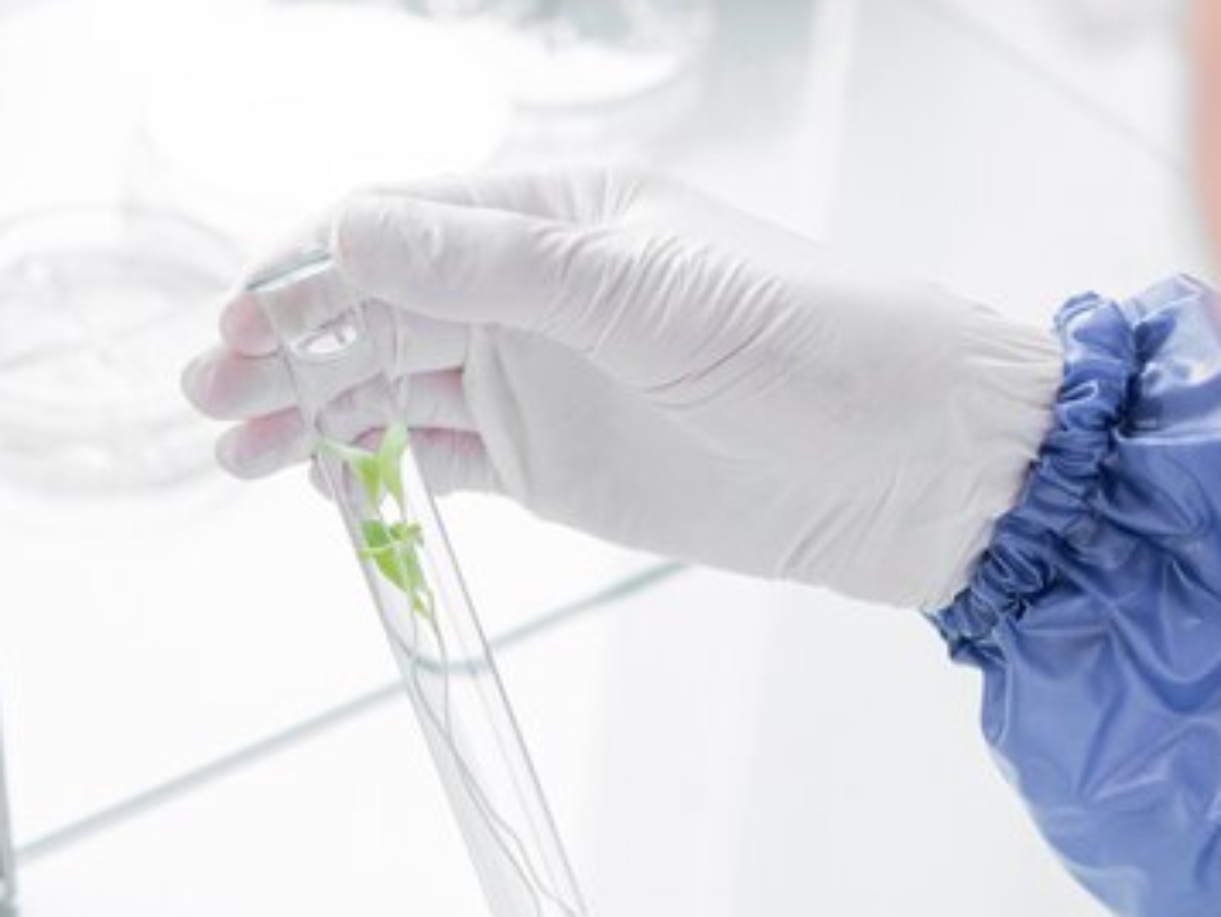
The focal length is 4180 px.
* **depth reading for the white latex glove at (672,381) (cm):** 84.7
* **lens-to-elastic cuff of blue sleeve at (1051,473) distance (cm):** 84.8
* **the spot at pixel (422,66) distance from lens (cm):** 112.8
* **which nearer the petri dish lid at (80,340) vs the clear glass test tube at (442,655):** clear glass test tube
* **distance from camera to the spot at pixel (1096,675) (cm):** 83.8
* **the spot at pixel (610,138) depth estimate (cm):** 114.1
